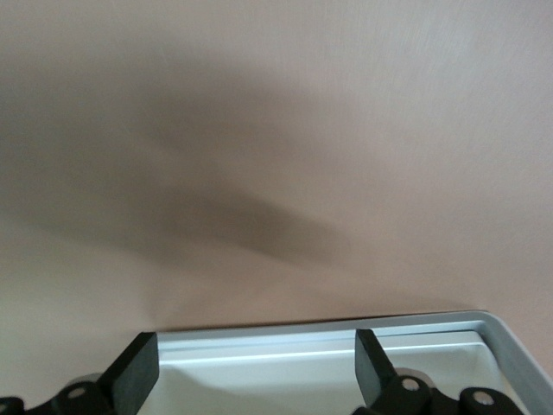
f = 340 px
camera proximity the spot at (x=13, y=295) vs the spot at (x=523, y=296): the spot at (x=523, y=296)
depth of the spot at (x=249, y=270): 25.1 cm
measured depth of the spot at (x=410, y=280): 24.3 cm
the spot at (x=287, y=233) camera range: 23.5 cm
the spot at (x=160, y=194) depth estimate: 23.1 cm
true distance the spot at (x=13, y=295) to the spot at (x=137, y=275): 11.8 cm
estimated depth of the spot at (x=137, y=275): 26.2 cm
